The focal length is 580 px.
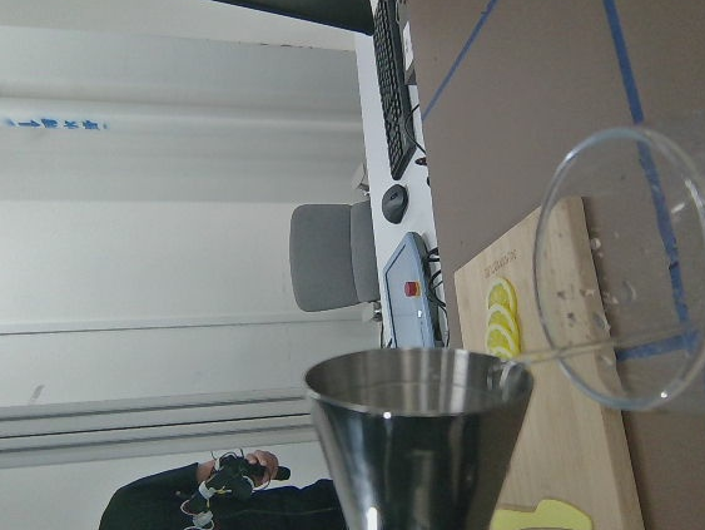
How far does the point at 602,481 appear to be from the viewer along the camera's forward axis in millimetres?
419

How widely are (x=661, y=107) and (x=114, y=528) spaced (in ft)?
5.55

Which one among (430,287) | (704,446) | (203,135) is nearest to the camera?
(704,446)

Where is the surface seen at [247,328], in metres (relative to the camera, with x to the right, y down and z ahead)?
(-0.479, 0.292, 2.673)

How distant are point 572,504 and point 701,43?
345mm

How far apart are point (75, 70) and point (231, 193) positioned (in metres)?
0.83

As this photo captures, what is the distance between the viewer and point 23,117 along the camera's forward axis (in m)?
2.46

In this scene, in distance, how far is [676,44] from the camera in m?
0.37

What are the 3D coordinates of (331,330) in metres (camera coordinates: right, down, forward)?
(-0.100, 0.307, 2.744)

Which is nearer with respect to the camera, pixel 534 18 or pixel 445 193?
pixel 534 18

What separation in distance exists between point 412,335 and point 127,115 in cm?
191.0

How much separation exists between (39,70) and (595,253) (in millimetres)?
2756

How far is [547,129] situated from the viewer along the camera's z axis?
0.52 m

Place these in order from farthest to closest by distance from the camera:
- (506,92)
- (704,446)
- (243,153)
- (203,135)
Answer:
(243,153) → (203,135) → (506,92) → (704,446)

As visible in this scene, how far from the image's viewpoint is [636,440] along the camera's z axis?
0.41 meters

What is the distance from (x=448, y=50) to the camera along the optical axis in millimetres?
742

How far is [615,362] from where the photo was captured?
19.5 cm

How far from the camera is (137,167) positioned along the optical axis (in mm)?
2813

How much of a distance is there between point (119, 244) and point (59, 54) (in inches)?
32.36

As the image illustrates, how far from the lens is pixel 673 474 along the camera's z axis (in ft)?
1.23

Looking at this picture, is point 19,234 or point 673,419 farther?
point 19,234

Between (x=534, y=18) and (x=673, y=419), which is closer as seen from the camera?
(x=673, y=419)

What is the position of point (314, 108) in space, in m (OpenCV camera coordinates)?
(-0.172, -0.722, 2.704)
